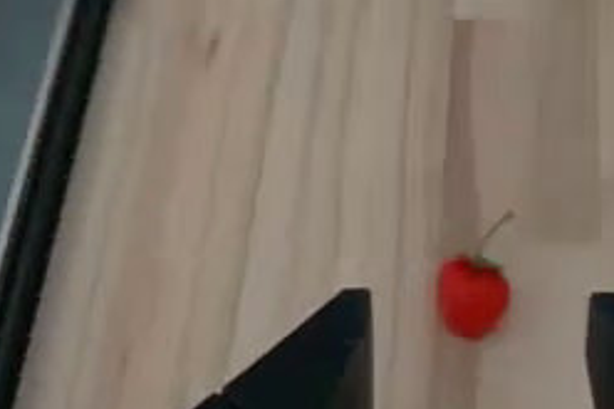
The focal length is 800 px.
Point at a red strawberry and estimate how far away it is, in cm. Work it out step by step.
Position in the image: (474, 298)
Opposite edges: (439, 276), (506, 278)
Size in pixels = √((506 − 439)² + (278 − 276)²) = 67 px
Real size ≈ 3.6 cm
Distance = focal length × real size / size in pixels = 800 × 3.6 / 67 = 43.0 cm
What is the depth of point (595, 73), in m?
0.50
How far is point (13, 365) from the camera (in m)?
0.48
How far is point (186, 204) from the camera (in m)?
0.51
